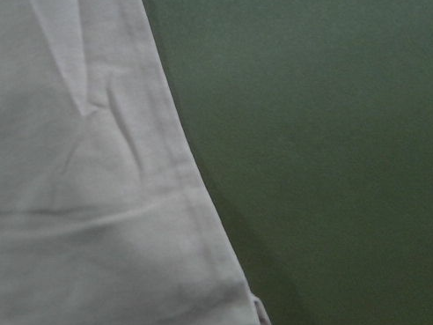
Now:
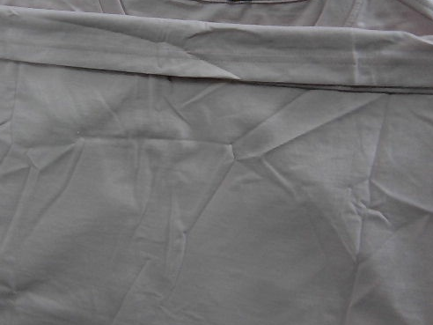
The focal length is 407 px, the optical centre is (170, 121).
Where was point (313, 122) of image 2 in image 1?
out of view
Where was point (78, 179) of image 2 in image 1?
out of view
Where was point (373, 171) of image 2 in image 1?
out of view
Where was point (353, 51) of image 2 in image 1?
out of view
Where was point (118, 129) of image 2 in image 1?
out of view
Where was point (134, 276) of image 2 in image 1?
out of view
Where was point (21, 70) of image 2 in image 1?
out of view
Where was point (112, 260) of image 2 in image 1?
out of view
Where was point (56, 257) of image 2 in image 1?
out of view
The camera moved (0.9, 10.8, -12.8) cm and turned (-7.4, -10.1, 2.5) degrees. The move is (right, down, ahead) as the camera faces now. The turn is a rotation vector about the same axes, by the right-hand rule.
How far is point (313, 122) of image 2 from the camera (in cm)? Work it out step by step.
Same point in image 1: out of view, so can't triangulate
Estimated depth ~ 27.2 cm
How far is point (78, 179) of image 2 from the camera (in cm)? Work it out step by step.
Same point in image 1: out of view, so can't triangulate
Estimated depth ~ 32.3 cm
